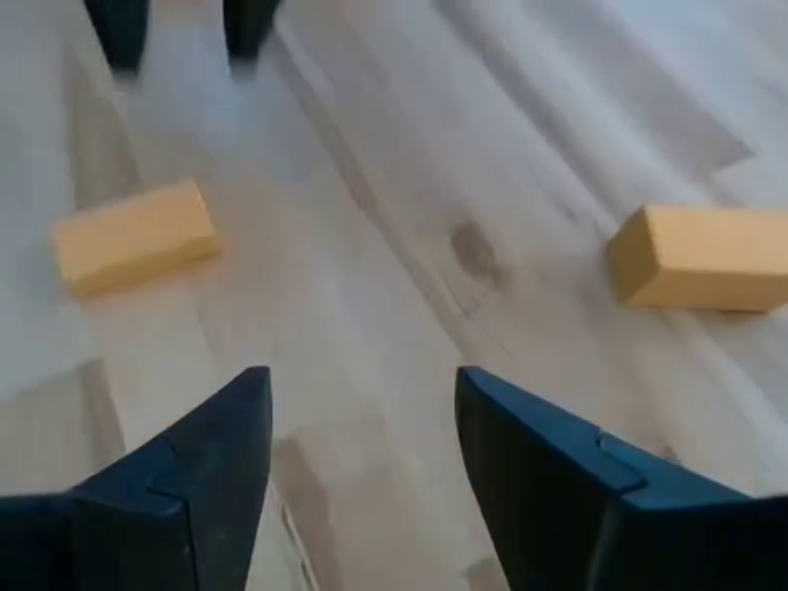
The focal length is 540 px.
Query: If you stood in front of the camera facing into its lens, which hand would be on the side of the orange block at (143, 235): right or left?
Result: right
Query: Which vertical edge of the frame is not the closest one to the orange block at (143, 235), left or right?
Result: right
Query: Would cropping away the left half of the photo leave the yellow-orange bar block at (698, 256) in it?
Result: yes
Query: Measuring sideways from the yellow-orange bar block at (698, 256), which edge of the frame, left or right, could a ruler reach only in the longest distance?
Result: left
